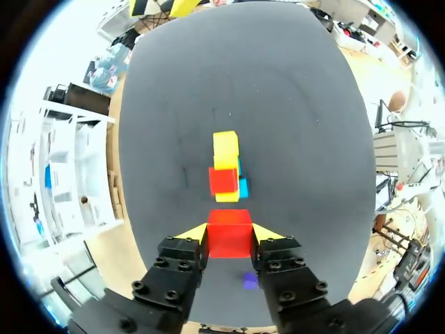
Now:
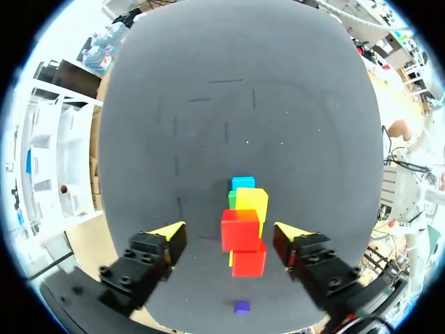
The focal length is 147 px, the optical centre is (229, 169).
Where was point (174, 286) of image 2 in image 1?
hidden
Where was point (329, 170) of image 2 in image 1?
[306, 127]
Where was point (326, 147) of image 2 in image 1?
[298, 108]
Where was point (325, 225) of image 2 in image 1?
[315, 178]
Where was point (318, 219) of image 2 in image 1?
[306, 173]
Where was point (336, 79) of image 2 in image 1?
[301, 55]
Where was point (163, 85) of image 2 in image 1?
[165, 88]
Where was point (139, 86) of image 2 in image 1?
[148, 91]
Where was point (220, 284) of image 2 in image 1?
hidden
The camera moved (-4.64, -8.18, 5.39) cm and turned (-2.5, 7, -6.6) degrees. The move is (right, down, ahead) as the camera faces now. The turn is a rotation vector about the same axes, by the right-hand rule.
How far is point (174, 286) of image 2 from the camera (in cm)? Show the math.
Same point in image 1: hidden, so can't triangulate
Depth ≈ 24.9 cm
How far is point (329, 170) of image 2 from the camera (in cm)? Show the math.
Same point in image 1: (306, 127)
Lens distortion: too large to triangulate
Depth ≈ 21.6 cm
